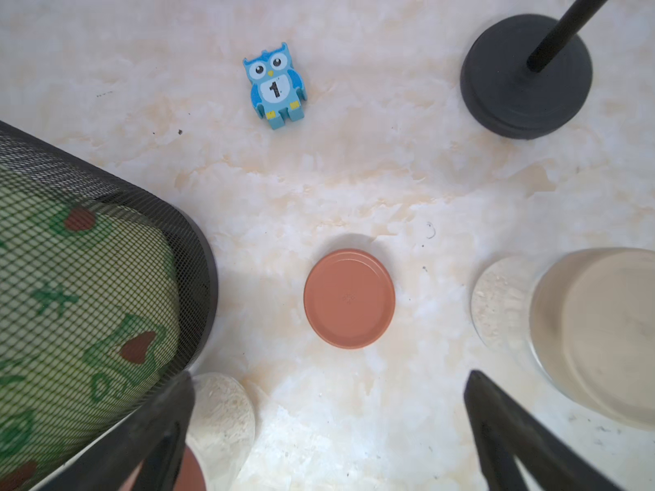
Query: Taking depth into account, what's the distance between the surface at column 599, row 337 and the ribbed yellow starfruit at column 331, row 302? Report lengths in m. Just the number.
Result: No ribbed yellow starfruit in view.
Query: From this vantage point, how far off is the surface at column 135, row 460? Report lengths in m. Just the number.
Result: 0.070
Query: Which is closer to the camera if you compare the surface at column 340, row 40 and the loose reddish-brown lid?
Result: loose reddish-brown lid
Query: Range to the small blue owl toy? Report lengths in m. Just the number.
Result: 0.261
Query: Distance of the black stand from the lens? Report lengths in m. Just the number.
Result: 0.248
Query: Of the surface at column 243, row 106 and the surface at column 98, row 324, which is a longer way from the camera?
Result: surface at column 243, row 106
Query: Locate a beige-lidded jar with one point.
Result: column 633, row 336
